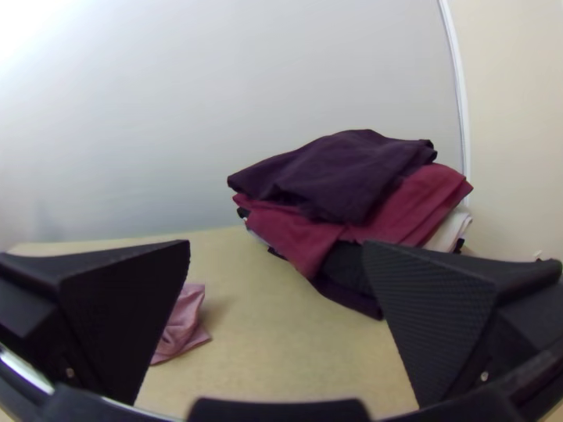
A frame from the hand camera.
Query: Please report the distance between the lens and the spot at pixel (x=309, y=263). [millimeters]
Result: 302 mm.
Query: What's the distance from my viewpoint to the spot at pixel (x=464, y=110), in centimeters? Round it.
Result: 58 cm.
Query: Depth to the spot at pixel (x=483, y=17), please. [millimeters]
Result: 390 mm.
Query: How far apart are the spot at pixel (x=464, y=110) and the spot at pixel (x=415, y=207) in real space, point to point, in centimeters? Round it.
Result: 56 cm.
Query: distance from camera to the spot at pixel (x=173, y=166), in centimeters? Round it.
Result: 60 cm.
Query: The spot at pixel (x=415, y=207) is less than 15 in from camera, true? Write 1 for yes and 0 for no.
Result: 1
